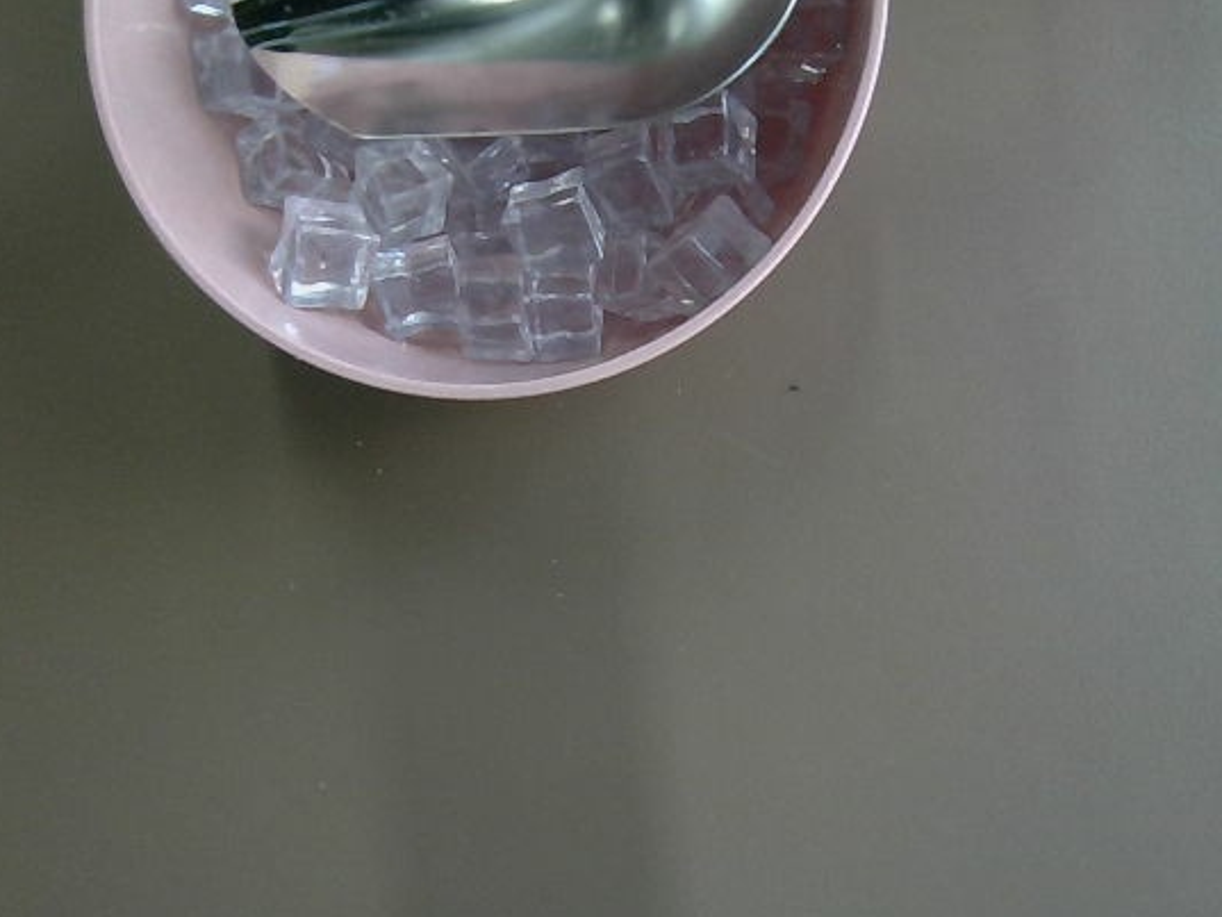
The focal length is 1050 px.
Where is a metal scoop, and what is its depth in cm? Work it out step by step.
Pixel: (401, 48)
Endpoints: (251, 47), (765, 47)
Size in pixels = 765 - 251 = 514 px
Actual size ~ 13.3 cm
Distance = focal length * actual size / size in pixels = 1050 * 13.3 / 514 = 27.2 cm
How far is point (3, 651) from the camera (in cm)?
36.5
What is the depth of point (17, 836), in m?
0.365
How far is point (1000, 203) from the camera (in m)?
0.345
